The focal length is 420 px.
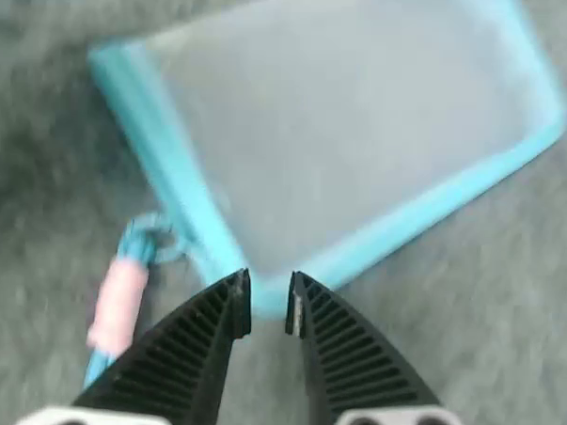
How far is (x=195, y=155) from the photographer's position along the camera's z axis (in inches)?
7.50

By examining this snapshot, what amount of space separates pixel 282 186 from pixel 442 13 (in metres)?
0.157

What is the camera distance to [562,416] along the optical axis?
0.207 metres

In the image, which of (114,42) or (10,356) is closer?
(10,356)

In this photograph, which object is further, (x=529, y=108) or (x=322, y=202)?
(x=529, y=108)

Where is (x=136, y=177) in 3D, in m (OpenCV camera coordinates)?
(-0.062, -0.015, 0.182)

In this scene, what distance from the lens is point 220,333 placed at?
4.23 inches

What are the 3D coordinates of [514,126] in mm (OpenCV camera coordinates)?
(136, -51, 249)

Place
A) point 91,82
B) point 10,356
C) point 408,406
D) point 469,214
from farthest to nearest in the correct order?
point 469,214 > point 91,82 > point 10,356 > point 408,406

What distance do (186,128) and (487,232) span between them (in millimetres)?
162

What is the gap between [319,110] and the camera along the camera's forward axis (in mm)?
214

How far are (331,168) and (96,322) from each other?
0.123m

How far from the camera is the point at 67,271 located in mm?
167

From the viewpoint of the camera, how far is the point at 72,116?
18.1 centimetres

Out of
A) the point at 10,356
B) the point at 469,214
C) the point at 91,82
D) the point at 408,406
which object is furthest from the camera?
the point at 469,214

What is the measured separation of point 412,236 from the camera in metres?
0.208

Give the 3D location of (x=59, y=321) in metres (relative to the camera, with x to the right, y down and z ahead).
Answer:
(-0.085, 0.041, 0.163)

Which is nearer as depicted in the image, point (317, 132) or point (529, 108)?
point (317, 132)

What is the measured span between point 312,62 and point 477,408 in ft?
0.612

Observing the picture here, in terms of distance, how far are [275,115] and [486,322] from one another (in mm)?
146

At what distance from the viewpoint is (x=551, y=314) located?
0.220m

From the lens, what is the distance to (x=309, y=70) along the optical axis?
218mm
